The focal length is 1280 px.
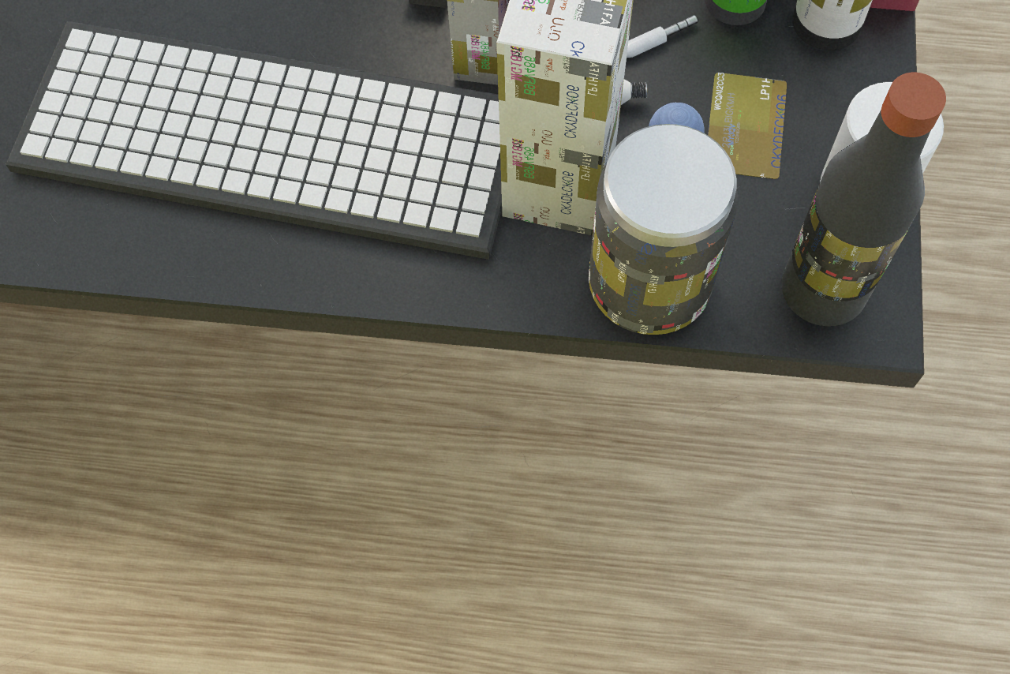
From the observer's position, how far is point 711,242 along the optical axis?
2.533 ft

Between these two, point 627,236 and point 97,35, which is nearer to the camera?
point 627,236

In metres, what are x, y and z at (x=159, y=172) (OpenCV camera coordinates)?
(-0.247, -0.118, 0.919)

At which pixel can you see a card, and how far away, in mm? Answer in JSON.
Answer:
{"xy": [749, 122], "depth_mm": 948}

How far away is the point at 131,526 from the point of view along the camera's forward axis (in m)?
1.553

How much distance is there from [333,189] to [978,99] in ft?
3.901

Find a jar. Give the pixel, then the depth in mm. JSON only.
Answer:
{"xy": [660, 227], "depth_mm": 755}

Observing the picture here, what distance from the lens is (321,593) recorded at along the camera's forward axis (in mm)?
1517

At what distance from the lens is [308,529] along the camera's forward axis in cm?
154.9

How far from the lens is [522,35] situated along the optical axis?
0.734m

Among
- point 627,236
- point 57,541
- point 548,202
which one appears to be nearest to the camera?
point 627,236

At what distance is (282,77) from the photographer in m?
0.950

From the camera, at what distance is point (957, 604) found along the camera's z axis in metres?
1.501

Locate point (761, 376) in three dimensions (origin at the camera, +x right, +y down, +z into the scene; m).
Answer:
(0.324, 0.050, 1.620)

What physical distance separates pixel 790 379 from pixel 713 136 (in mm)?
733

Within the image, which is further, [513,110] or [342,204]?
[342,204]

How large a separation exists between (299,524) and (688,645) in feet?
1.584

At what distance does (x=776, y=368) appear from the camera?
0.888 m

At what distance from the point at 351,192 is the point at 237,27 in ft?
0.611
